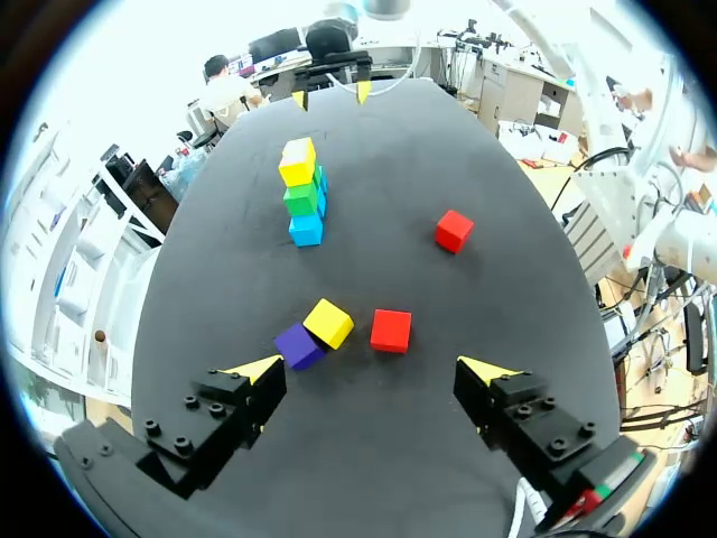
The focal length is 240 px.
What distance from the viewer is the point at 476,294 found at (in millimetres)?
225

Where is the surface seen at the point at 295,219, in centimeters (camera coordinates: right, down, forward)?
(-8.5, -6.3, 25.7)

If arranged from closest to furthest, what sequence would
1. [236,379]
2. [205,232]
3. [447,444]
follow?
[236,379], [447,444], [205,232]

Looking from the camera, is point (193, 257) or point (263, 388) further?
point (193, 257)

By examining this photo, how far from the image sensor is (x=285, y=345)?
189mm

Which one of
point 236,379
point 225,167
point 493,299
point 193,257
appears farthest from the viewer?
point 225,167

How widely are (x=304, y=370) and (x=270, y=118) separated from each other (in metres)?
0.667

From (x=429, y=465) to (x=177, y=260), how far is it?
0.442 metres

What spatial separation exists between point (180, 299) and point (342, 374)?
258mm

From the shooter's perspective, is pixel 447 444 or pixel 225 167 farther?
pixel 225 167

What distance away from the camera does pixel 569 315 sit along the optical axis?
196 mm

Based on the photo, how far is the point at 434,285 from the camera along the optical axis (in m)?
0.235

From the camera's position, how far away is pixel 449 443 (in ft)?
0.520

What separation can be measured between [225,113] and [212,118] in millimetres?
218

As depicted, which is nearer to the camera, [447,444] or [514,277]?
[447,444]

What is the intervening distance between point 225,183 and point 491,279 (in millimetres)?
480

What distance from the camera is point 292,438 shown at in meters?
0.172

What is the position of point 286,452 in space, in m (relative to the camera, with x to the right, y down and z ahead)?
(-0.078, 0.167, 0.165)

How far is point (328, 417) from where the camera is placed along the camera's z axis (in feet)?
0.596

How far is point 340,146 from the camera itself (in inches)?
15.10

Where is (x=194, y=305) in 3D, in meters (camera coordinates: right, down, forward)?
(-0.235, 0.042, 0.252)

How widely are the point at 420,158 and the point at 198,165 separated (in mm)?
2014

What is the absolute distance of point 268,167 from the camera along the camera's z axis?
1.248 ft
